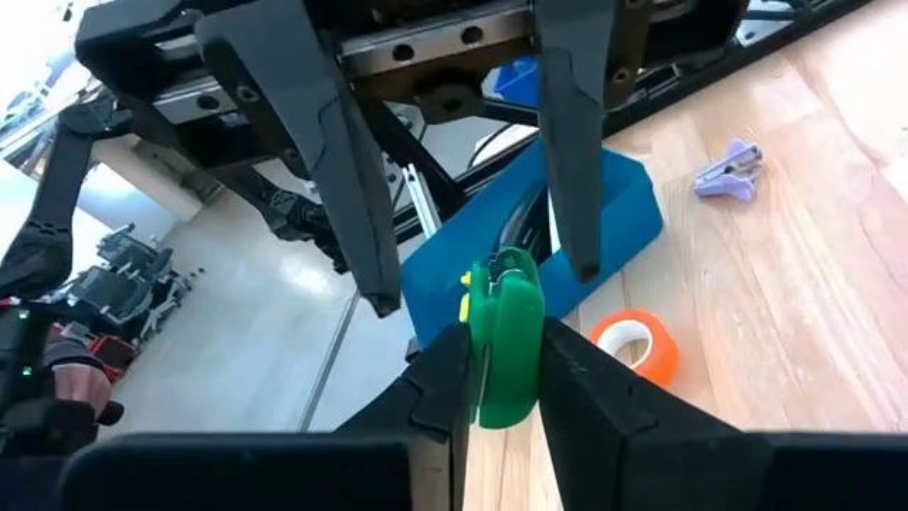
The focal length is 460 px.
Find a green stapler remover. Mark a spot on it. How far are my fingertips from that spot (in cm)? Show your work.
Where the fingertips would meet: pixel (499, 336), depth ≈ 10.9 cm
Green stapler remover: pixel (505, 338), depth ≈ 9.2 cm
Forward = object depth − fingertip depth = 9.2 − 10.9 = -1.7 cm
Right of the fingertips ≈ 0.0 cm
Down from the fingertips ≈ -0.2 cm
Total distance = √(forward² + right² + down²) = √((-1.7)² + 0.0² + (-0.2)²) = 1.7 cm
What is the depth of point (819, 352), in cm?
27.5
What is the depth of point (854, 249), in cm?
29.9
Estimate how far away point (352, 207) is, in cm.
10.6
